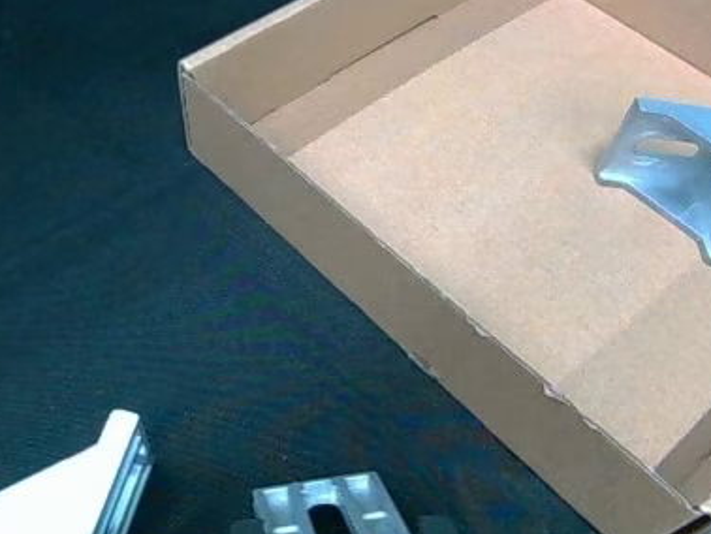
Q: I want to know how far the surface at x=283, y=482 is from the camera. Use centimetres.
A: 20.4
Q: Give me the difference in range between the surface at x=168, y=185 and the surface at x=489, y=408, the first being farther. Use centimetres.
A: 4.7
Q: Does the surface at x=341, y=187 appear closer to the camera than the surface at x=98, y=375 in this picture? Answer yes or no.
A: No.
Q: Give the depth of the surface at x=437, y=454 relative to the camera. Use centimetres.
A: 21.5
Q: Guess how far the surface at x=412, y=512 is from the lens. Use centimetres.
A: 20.4
